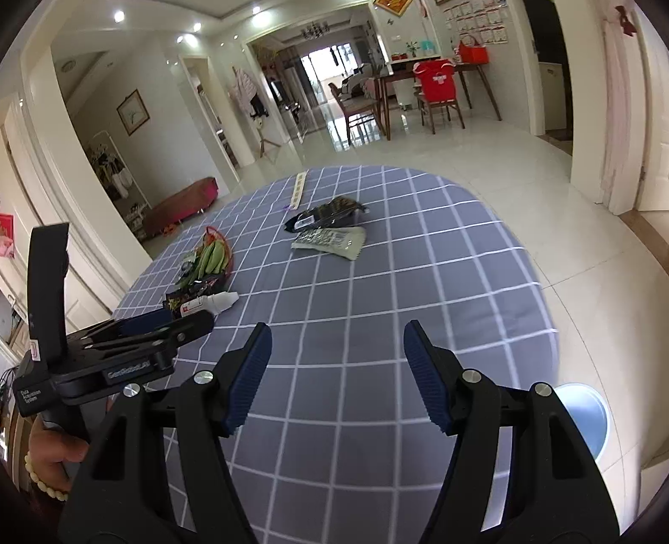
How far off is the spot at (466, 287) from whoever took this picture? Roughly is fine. The depth is 6 in.
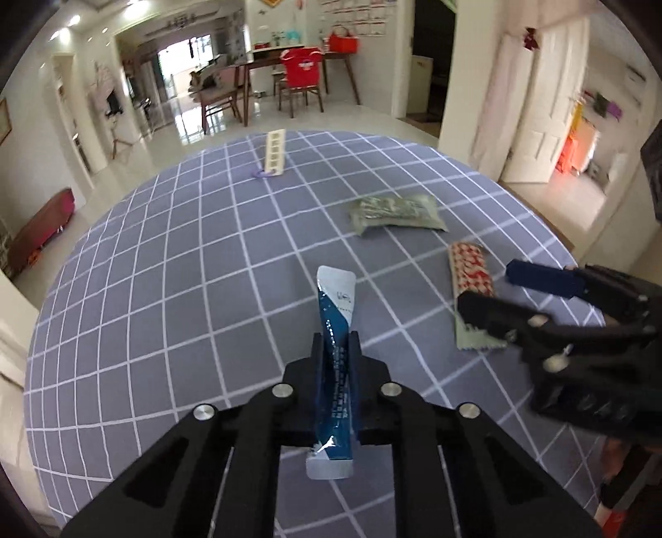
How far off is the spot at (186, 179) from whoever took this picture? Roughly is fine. The depth is 9 in.
